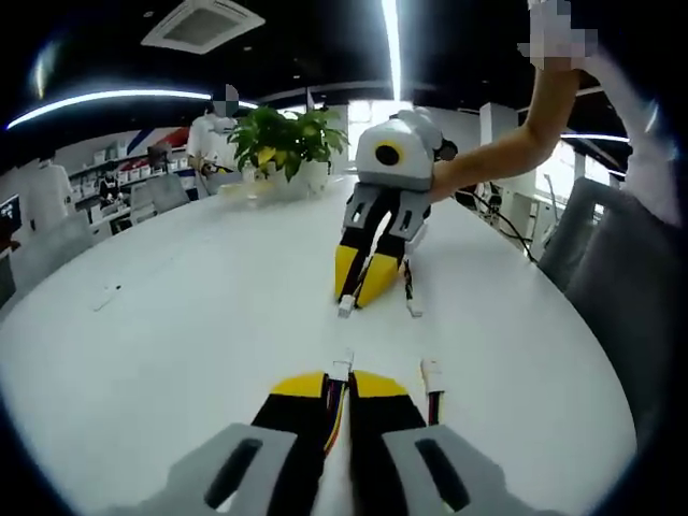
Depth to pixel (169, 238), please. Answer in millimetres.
400 mm
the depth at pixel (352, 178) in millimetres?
1330 mm
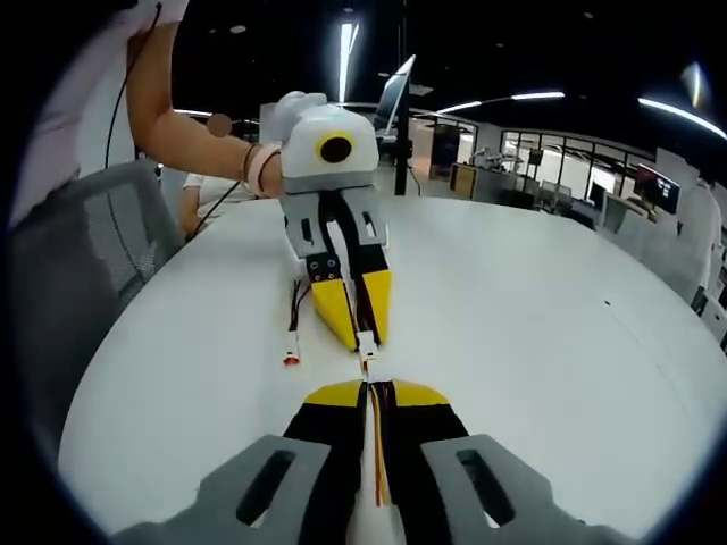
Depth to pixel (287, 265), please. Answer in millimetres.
255 mm
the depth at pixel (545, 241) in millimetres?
406 mm
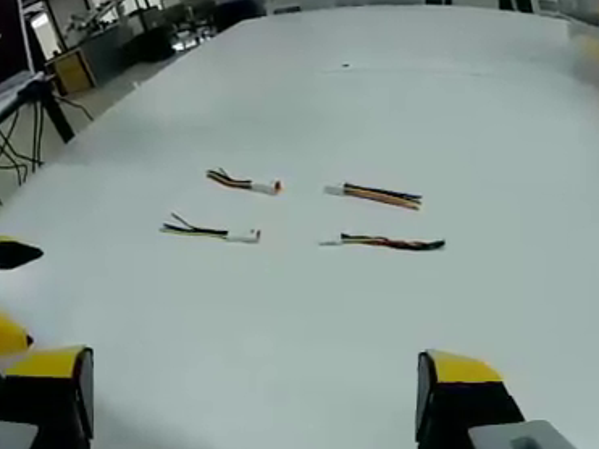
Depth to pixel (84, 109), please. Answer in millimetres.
3285 mm
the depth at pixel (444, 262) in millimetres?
224 mm
